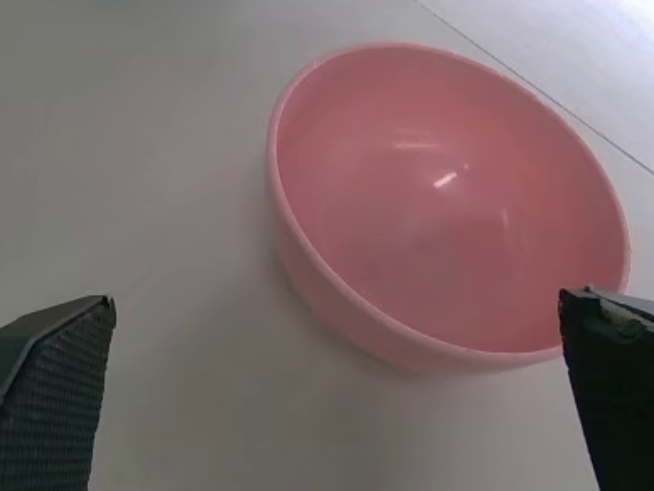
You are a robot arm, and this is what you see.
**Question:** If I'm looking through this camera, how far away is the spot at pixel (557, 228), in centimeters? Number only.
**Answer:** 26.5

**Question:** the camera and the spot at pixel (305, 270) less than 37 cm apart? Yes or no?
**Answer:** yes

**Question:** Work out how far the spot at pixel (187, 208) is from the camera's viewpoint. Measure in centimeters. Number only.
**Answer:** 24.5

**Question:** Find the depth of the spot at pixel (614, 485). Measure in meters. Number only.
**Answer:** 0.086

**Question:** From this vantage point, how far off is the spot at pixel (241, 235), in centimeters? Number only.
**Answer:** 24.7

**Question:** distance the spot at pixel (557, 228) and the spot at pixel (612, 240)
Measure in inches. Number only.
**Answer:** 1.0

